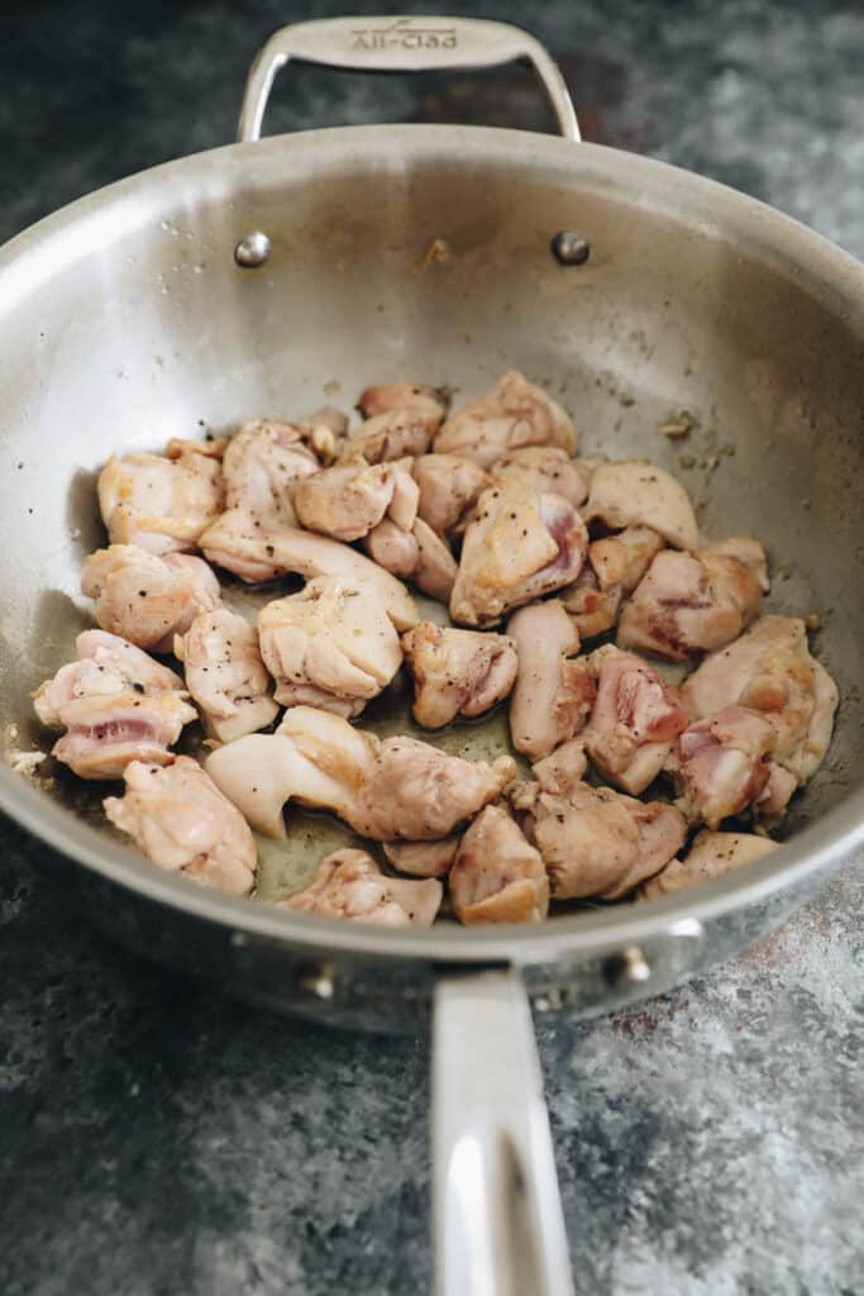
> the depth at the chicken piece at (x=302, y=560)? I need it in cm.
67.9 centimetres
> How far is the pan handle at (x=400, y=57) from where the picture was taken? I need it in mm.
698 millimetres
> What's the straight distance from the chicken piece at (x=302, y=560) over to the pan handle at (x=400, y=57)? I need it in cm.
18.3 centimetres
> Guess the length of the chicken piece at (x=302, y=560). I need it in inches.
3.0 inches
